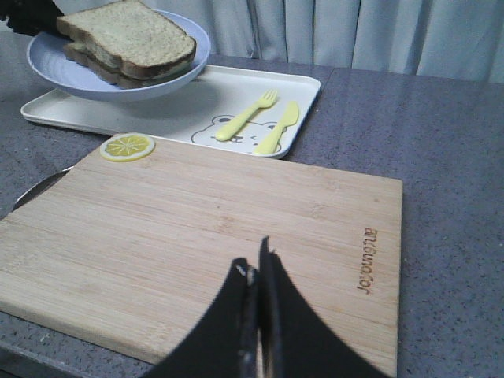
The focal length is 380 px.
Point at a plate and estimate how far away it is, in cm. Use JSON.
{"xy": [68, 76], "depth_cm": 49.8}
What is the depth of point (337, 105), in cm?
56.4
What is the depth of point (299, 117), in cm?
52.1
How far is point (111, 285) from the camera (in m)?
0.277
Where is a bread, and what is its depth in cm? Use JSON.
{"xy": [123, 37], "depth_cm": 48.9}
